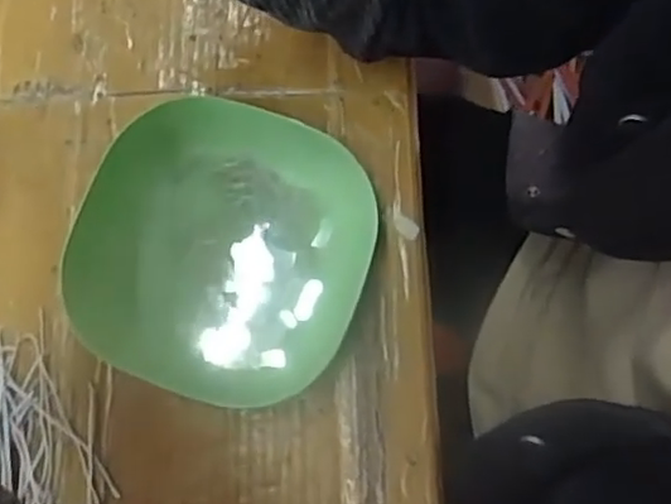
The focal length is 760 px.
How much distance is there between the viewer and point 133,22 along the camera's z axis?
1.376 ft

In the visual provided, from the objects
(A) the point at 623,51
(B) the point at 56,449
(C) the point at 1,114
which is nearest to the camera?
(A) the point at 623,51

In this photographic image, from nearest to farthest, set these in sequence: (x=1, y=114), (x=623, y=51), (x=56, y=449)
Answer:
(x=623, y=51), (x=56, y=449), (x=1, y=114)

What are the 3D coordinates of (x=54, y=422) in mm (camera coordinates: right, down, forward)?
(-138, 84, 372)

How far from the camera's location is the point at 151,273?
37.4 cm

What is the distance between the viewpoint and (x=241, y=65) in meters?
0.416

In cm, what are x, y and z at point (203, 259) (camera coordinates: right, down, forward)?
(-6.7, 0.4, 38.5)

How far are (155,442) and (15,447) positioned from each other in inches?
2.63

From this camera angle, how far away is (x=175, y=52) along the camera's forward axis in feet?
1.366

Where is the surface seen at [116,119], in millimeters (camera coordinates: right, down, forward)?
(-119, -72, 406)

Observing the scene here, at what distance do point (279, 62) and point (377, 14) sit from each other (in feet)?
0.279

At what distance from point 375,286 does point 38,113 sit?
0.208 meters

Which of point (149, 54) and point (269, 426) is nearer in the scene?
point (269, 426)

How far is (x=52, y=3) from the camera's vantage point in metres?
0.422

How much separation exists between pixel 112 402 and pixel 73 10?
0.221 m

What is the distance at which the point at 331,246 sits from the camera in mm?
386

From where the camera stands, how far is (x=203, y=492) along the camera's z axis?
368 mm

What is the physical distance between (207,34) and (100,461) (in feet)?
0.765

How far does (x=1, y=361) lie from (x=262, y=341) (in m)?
0.130

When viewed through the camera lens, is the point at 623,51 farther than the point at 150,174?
No

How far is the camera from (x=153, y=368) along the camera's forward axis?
358mm

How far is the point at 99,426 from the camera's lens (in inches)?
14.78

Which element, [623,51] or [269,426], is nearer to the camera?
[623,51]
